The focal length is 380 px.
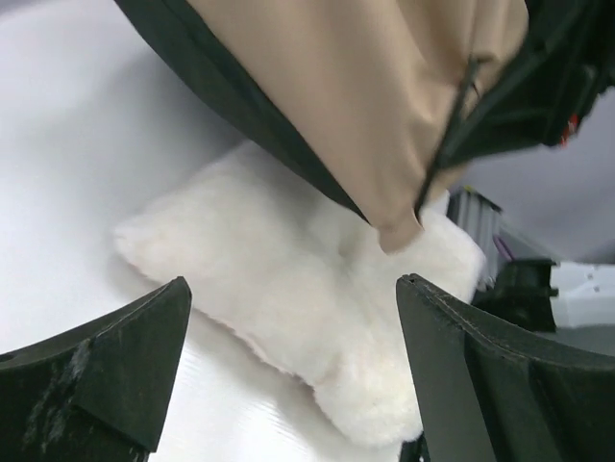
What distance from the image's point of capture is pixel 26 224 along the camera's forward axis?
1.231 feet

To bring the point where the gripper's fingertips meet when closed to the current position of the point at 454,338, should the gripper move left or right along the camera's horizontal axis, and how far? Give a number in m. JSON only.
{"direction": "right", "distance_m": 0.041}

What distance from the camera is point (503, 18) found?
21.2cm

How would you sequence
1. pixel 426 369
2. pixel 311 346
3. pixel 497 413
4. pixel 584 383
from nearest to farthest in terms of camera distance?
pixel 584 383, pixel 497 413, pixel 426 369, pixel 311 346

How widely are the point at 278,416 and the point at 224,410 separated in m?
0.056

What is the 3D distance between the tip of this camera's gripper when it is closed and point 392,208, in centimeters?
12.3

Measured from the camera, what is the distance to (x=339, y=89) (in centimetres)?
22.4

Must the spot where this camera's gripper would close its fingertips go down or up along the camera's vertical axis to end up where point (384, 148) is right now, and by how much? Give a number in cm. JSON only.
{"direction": "up", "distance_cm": 7.3}

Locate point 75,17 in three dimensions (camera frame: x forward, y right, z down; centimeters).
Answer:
(54.8, -34.6, -32.0)

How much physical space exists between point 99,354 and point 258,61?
20.4cm

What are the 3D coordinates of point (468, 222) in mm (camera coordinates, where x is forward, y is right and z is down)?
(689, 291, -23)

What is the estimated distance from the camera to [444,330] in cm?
9.7

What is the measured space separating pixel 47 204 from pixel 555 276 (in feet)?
1.860

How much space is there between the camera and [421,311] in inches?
4.58

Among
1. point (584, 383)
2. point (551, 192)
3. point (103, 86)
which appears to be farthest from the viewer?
point (551, 192)

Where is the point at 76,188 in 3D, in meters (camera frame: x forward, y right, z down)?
(0.416, -0.261, -0.053)

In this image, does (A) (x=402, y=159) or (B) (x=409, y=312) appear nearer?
(B) (x=409, y=312)

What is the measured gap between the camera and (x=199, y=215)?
355 millimetres

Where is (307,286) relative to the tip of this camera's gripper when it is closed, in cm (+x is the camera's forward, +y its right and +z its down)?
(20.4, 0.4, 2.9)

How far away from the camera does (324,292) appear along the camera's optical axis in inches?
14.06

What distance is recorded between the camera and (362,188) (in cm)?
25.0

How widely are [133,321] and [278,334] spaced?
251 millimetres

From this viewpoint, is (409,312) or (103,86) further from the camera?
(103,86)

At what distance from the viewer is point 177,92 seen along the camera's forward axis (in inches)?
21.73

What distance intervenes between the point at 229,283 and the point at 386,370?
0.544ft

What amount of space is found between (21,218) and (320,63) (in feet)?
1.139

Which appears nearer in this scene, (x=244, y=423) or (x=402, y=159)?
(x=402, y=159)
